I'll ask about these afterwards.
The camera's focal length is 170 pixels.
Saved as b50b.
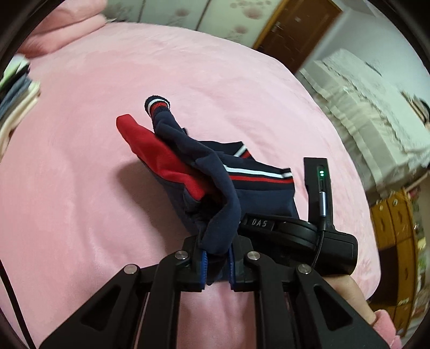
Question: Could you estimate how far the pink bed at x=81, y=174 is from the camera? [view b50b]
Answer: 21.2cm

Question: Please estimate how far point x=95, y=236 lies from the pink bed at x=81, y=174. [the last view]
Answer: 10.9cm

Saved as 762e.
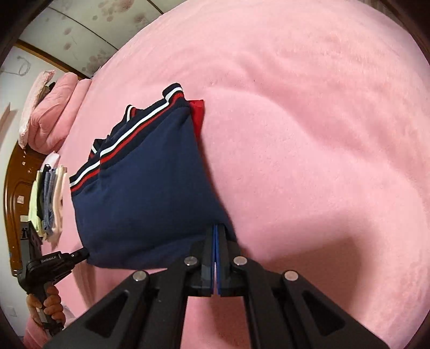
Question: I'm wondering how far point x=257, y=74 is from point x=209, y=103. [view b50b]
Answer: 52.0cm

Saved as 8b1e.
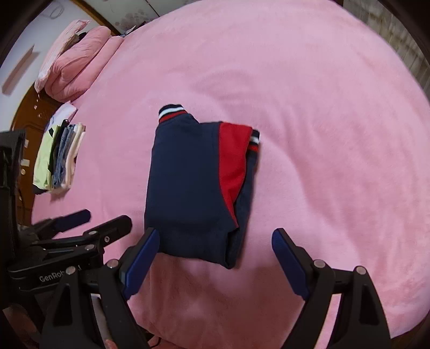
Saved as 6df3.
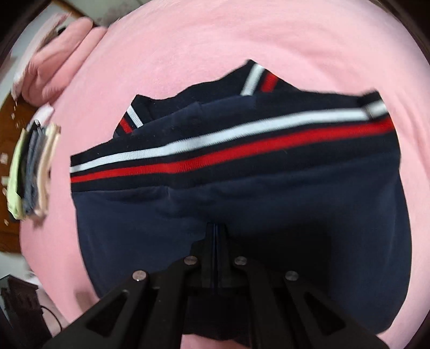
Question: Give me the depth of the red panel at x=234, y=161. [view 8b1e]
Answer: 19.6cm

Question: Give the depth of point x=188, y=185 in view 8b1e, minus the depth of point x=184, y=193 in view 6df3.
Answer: 8.5cm

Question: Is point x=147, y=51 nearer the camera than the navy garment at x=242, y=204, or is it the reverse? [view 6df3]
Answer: the navy garment at x=242, y=204

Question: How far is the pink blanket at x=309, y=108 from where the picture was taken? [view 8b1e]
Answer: 19.9cm

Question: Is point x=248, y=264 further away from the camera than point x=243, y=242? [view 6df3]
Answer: no

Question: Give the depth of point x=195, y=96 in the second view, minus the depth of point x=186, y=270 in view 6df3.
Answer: 8.6cm

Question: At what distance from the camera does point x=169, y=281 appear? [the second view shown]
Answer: 6.1cm

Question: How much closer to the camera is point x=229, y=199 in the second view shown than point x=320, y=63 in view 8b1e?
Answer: 9.1cm

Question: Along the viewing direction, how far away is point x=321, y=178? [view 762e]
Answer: 8.7cm

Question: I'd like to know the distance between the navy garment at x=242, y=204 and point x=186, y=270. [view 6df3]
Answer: 5.7cm

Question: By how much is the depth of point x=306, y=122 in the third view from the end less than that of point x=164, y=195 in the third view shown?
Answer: 11.5cm

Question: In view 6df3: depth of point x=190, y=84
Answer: 13.0cm

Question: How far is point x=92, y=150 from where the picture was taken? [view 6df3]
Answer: 14.2cm

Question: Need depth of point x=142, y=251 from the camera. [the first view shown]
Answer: 20.1cm

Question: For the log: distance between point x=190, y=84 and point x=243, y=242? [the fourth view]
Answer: 13.9cm

